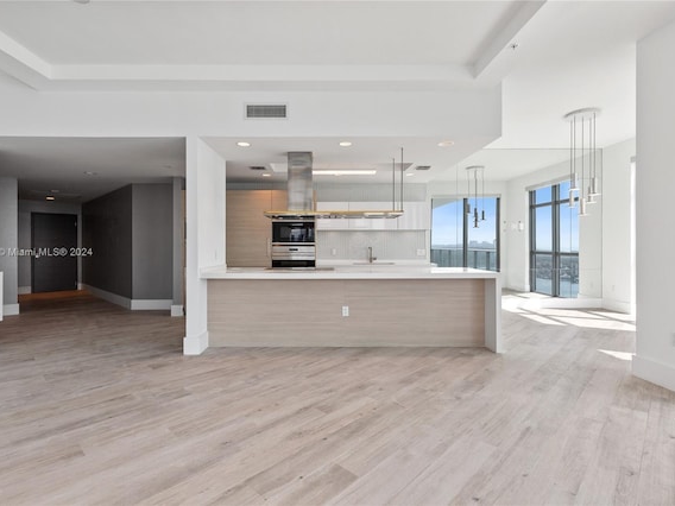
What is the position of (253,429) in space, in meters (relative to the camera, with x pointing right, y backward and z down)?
(-0.53, -2.41, 1.11)

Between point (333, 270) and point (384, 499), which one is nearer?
point (384, 499)

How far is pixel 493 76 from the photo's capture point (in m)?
3.91

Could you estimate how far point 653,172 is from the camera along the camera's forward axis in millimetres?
3352

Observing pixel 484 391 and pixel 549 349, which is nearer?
pixel 484 391

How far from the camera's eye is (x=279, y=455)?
6.91 feet

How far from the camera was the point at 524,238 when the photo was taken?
7.94 meters

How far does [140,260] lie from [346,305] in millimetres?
4888

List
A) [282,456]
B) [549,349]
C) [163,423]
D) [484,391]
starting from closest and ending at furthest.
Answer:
[282,456], [163,423], [484,391], [549,349]

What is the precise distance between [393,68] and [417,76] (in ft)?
0.84

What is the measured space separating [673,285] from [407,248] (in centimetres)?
489

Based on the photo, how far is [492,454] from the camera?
2151 millimetres

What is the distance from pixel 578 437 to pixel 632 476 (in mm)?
397

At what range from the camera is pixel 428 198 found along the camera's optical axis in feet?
27.2

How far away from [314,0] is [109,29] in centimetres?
175

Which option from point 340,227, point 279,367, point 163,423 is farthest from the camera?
point 340,227

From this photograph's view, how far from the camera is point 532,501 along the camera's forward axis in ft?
5.73

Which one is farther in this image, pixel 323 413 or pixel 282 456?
pixel 323 413

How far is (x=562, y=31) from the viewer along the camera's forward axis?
3281 mm

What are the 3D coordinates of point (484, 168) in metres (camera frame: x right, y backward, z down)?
(2.95, -7.93, -1.71)

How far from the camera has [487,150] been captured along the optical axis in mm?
6940

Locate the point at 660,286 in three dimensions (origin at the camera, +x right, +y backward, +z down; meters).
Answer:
(2.64, -3.30, 0.28)

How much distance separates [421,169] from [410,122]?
2080mm
